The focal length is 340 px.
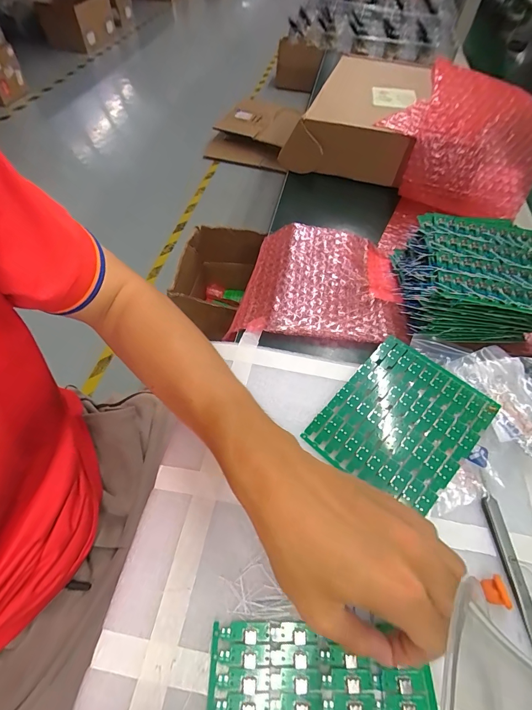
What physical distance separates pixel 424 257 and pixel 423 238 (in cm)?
2.4

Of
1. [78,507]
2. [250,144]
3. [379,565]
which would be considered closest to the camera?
[379,565]

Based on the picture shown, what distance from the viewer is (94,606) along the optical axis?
0.391m

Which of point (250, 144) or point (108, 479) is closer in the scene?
point (108, 479)

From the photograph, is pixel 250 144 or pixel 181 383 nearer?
pixel 181 383

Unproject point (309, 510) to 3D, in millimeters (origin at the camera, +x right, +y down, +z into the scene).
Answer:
(24, 85, 187)

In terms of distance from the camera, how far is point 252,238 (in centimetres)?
90.7

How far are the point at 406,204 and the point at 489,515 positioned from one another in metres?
0.444

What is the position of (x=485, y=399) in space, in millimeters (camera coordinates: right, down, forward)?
(198, 40, 311)

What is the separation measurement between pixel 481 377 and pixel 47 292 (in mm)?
378

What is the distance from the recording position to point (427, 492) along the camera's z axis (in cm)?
27.9

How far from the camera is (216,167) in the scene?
7.385ft

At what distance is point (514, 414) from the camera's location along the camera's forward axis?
0.307 metres

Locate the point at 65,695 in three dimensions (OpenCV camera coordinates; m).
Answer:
(-0.195, 0.331, 0.336)

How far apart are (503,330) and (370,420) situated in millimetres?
200

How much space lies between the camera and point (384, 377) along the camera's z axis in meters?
0.329

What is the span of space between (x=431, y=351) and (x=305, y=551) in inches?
9.73

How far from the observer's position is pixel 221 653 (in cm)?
22.2

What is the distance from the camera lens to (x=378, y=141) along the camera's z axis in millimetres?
510

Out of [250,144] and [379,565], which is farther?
[250,144]

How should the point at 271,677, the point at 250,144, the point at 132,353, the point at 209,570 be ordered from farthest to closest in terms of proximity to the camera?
the point at 250,144 → the point at 132,353 → the point at 209,570 → the point at 271,677

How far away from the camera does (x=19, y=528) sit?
31.8cm

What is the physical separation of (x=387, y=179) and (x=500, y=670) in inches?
23.13
